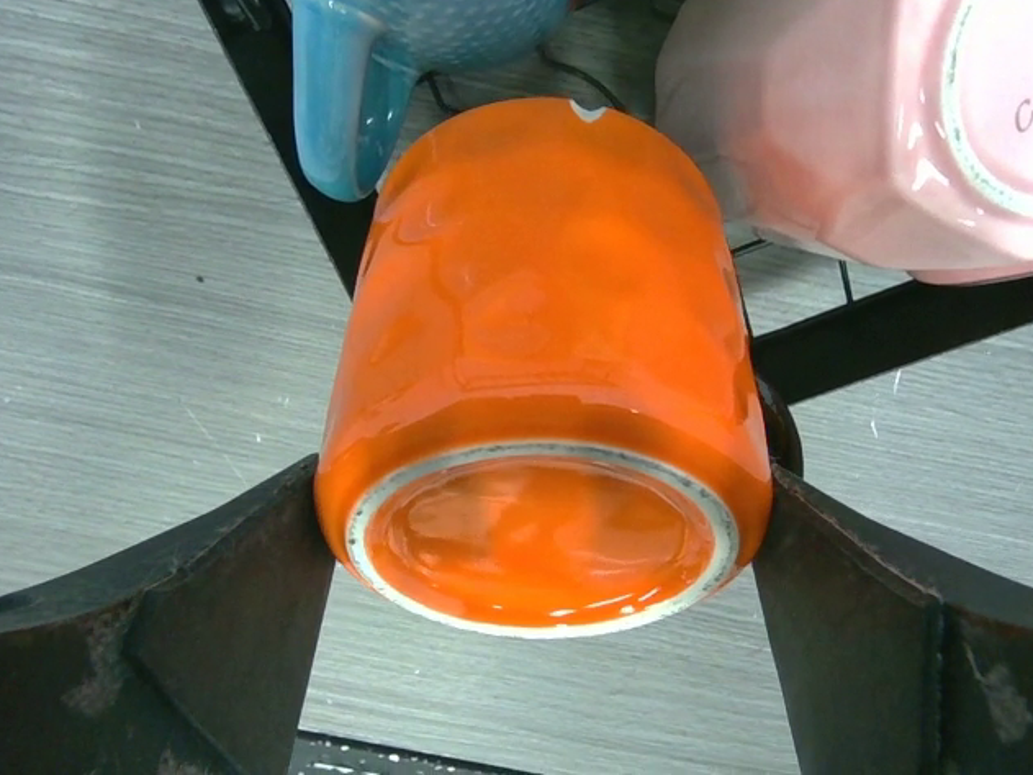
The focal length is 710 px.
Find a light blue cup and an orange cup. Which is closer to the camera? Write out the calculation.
Light blue cup: at (375, 36), depth ~ 14.9 cm
Orange cup: at (544, 492), depth ~ 11.6 cm
Depths: 11.6 < 14.9
Closer: orange cup
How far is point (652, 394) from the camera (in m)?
0.104
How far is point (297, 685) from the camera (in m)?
0.119
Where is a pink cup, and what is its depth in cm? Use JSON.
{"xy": [925, 128], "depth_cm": 11.5}
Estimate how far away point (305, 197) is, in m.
0.189
